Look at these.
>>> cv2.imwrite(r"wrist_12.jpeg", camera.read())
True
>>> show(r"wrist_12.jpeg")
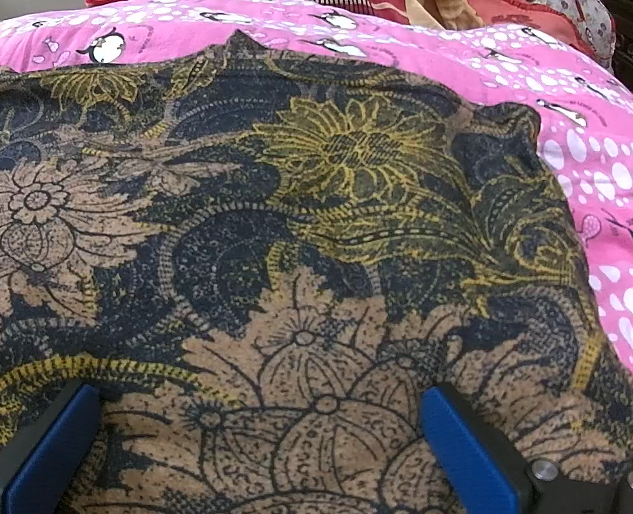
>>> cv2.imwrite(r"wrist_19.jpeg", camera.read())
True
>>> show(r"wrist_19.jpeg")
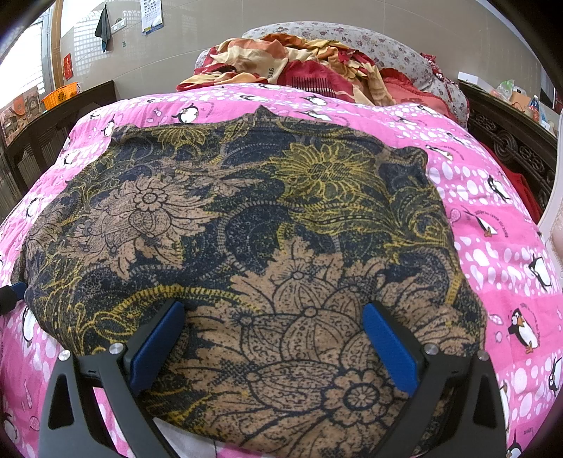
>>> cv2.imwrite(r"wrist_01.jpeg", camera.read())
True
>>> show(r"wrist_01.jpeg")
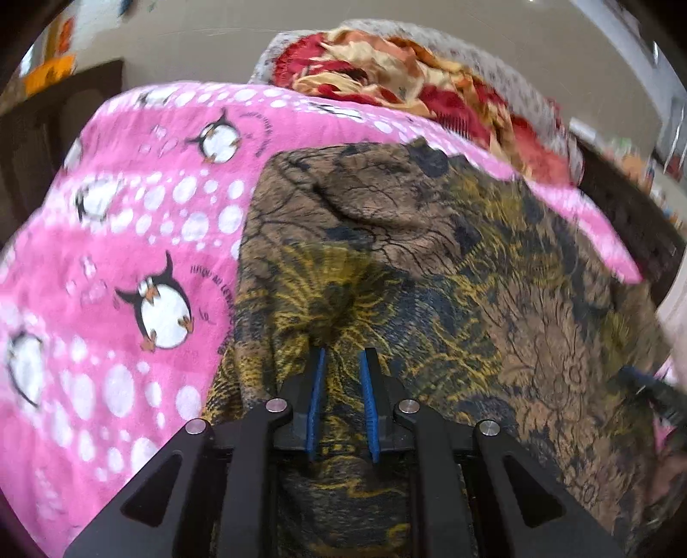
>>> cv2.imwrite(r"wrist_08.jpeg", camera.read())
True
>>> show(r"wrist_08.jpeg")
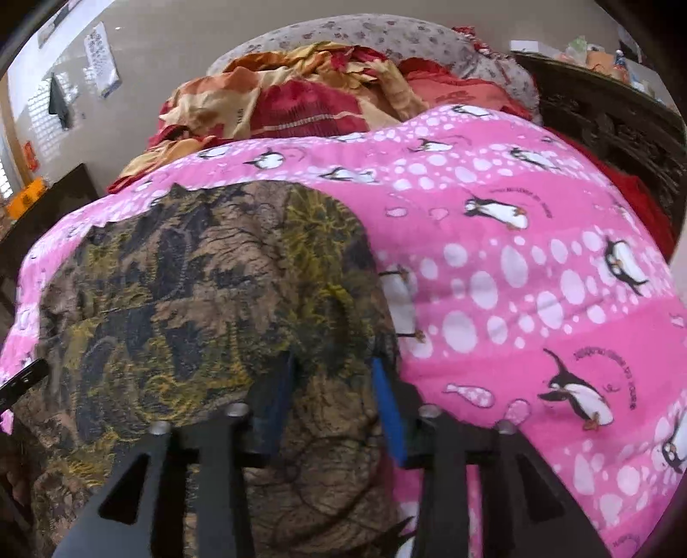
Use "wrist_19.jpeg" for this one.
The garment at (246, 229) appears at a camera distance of fourteen centimetres.
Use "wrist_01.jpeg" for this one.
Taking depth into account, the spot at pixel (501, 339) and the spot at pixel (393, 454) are eleven centimetres apart.
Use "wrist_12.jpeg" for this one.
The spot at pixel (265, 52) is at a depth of twenty-two centimetres.
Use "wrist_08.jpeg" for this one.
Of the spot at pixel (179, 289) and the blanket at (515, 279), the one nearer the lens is the blanket at (515, 279).
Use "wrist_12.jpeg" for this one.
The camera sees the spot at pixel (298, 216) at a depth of sixteen centimetres.
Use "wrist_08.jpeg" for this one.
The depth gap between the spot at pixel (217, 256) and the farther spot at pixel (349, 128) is thirty-five centimetres.
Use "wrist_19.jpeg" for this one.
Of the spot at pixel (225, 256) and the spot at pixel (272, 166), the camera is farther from the spot at pixel (272, 166).
